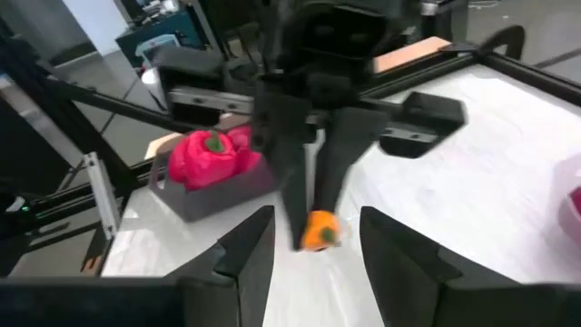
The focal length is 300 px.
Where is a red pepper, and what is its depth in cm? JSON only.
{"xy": [211, 153], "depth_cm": 39.7}
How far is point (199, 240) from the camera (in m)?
0.423
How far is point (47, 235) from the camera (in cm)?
210.6
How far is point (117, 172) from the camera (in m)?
0.550
